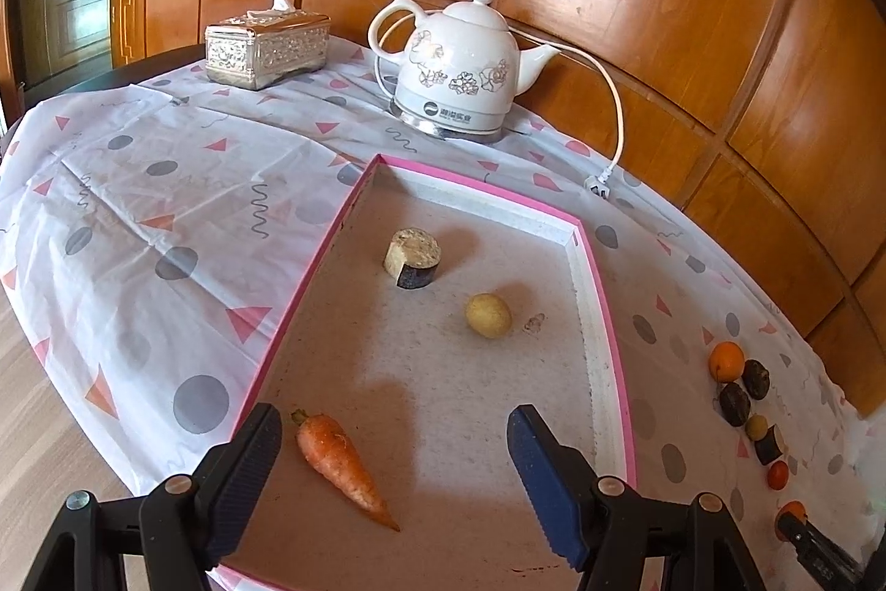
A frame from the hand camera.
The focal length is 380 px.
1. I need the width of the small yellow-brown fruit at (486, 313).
approx. 26 mm
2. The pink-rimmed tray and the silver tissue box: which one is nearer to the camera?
the pink-rimmed tray
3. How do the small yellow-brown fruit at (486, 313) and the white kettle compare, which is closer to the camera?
the small yellow-brown fruit
